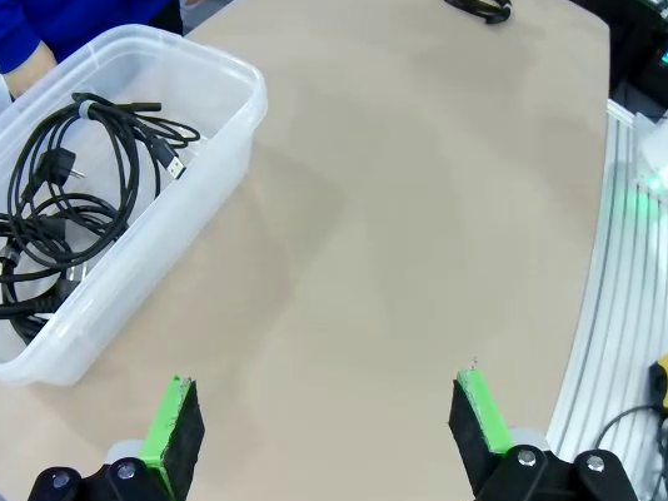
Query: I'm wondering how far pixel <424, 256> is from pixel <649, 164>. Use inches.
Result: The distance is about 26.8 in.
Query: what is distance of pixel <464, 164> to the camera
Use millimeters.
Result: Roughly 508 mm from the viewpoint.
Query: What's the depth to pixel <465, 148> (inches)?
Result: I'd estimate 20.5 in.
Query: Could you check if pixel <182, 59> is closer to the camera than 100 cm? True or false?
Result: true
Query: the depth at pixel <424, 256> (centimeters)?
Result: 44.3 cm, roughly.
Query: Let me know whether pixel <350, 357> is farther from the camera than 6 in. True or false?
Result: true
